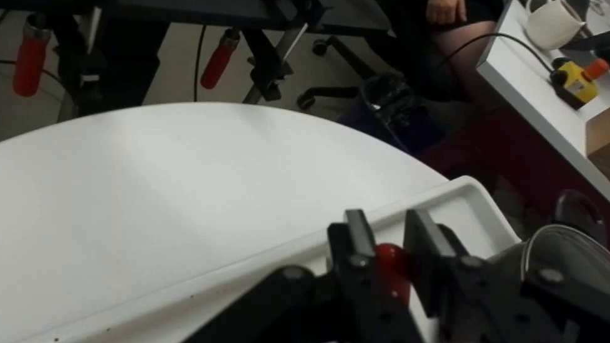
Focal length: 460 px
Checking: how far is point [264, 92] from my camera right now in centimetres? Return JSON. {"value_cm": 51.8}
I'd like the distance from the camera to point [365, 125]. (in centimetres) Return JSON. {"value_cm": 143.7}
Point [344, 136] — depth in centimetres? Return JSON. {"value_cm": 52.0}
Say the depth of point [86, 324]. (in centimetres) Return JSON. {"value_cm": 24.8}
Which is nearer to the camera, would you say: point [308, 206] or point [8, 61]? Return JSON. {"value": "point [308, 206]"}
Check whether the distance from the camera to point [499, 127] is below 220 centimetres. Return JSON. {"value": true}
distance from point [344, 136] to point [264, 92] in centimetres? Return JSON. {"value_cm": 10.3}
